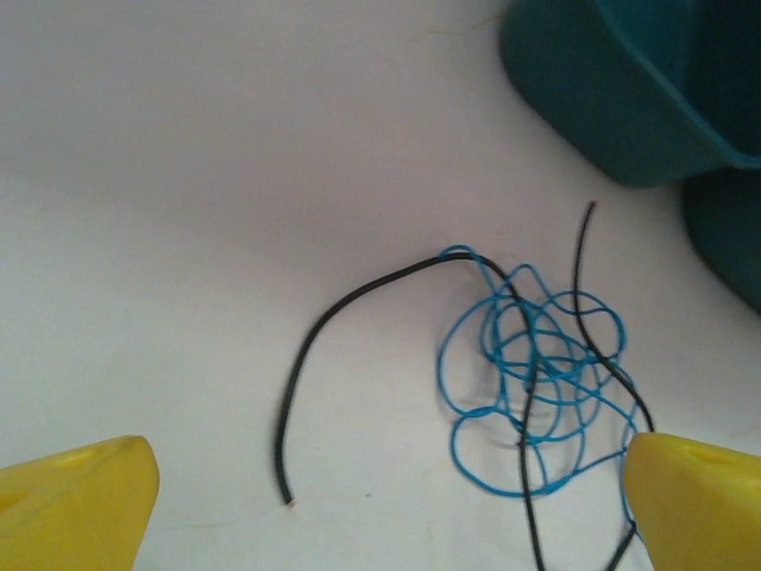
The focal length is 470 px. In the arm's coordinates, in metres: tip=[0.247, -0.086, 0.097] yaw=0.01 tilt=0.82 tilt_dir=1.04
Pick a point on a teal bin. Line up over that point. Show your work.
Teal bin: at (637, 80)
Spot straight below the gripper: (275, 432)
Gap right in the picture ≈ 0.138 m
Gap up in the picture ≈ 0.147 m
Picture right, in the arm's axes = (cos(yaw), sin(yaw)) = (cos(0.01), sin(0.01)) = (1.000, 0.010)
Picture up, in the arm's axes = (-sin(yaw), cos(yaw)) = (-0.010, 1.000)
Move = gap right × picture right + gap up × picture up = 0.138 × (1.000, 0.010) + 0.147 × (-0.010, 1.000) = (0.137, 0.148) m
New position = tip + move = (0.247, -0.086) + (0.137, 0.148) = (0.384, 0.062) m
Length of the move = √(0.137² + 0.148²) = 0.202 m
Lined up before moving (within 0.02 m)? 0.202 ≥ 0.02, so no
